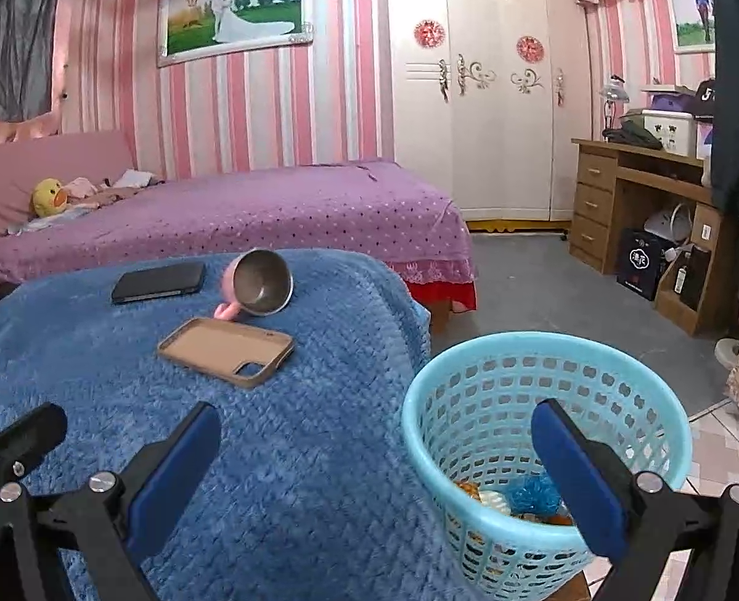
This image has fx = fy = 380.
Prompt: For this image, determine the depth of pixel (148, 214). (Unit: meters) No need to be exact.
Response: Approximately 1.33m.

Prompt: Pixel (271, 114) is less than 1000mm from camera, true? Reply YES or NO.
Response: NO.

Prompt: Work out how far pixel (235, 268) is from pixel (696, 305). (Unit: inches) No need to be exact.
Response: Approximately 69in.

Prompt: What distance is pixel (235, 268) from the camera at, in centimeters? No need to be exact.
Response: Approximately 41cm.

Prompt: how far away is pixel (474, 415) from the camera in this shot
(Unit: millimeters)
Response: Approximately 395mm.

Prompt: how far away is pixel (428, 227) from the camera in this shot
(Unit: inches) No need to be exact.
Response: Approximately 45in.

